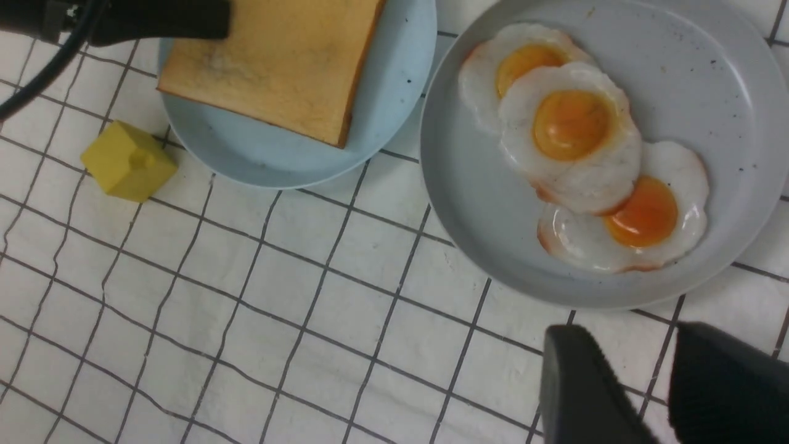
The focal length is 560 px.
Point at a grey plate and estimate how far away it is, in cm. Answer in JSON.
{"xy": [680, 51], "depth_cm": 30.7}
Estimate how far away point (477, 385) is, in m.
0.313
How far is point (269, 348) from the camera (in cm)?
34.5
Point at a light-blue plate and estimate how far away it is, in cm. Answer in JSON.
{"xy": [253, 152], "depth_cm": 36.6}
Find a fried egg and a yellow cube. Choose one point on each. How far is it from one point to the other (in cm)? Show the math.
Fried egg: at (633, 239), depth: about 29.5 cm
Yellow cube: at (130, 165), depth: about 34.9 cm
Offset across the image: about 29.4 cm
Depth offset = 34.9 - 29.5 = 5.4 cm
Straight-line distance = sqrt(offset across the image^2 + depth offset^2) = sqrt(29.4^2 + 5.4^2) = 29.9 cm
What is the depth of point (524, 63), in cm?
31.8
